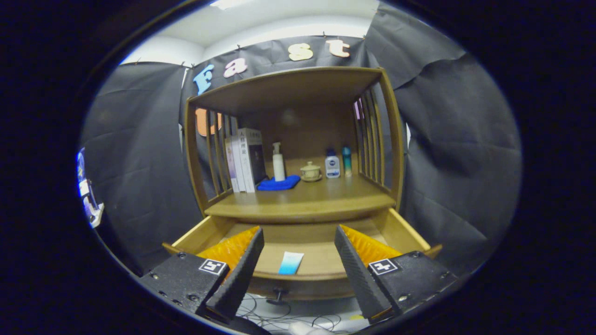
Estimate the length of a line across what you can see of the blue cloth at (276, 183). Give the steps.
Actual span ≈ 15.8 cm
Edge pixels: (258, 186), (298, 181)
Span in the image = √((298 − 258)² + (186 − 181)²) = 40 px
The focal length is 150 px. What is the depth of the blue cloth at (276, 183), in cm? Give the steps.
Depth = focal length × actual span / span in the image = 150 × 15.8 / 40 = 59.2 cm
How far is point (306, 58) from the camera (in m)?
0.779
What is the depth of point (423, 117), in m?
0.521
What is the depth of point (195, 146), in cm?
37.3
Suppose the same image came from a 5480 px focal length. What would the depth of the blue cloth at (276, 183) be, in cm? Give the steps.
Depth = focal length × actual span / span in the image = 5480 × 15.8 / 40 = 2164.6 cm
